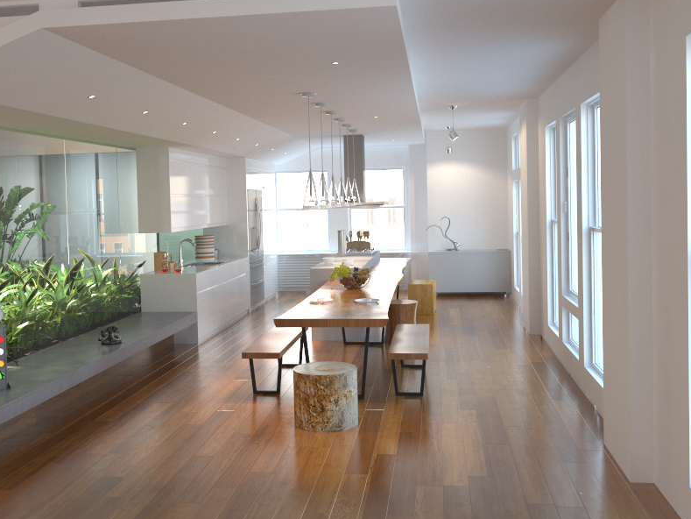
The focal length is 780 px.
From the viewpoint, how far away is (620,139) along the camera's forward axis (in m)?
4.44

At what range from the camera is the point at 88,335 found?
293 inches

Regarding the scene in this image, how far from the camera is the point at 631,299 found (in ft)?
14.3

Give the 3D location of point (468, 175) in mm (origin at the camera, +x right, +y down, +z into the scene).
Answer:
(2042, -1388, 12899)

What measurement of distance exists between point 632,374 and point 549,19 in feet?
7.25

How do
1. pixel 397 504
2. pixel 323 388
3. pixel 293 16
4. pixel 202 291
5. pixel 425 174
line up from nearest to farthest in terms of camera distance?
pixel 293 16 → pixel 397 504 → pixel 323 388 → pixel 202 291 → pixel 425 174

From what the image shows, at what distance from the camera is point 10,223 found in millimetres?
6200

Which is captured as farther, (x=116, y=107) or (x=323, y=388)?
(x=116, y=107)

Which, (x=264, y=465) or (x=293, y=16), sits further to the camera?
(x=264, y=465)

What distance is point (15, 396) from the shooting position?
5.09 metres

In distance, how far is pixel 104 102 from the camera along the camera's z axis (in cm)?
561

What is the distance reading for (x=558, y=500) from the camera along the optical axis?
420cm

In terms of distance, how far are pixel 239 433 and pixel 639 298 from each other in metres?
2.79

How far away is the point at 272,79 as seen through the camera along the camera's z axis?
5.75 meters

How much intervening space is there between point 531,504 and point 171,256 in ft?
21.6

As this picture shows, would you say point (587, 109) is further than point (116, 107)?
Yes

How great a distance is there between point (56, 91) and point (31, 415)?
2.46 m

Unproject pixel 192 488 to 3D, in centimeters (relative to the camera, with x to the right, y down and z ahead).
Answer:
(-87, 130, 443)

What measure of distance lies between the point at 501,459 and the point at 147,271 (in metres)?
5.58

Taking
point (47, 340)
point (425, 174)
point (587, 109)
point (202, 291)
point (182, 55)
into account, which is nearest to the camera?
point (182, 55)

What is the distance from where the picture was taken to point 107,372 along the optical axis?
713 centimetres

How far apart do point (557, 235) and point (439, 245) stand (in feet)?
17.7

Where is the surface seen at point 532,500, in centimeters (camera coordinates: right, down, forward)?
(99, 127, 421)
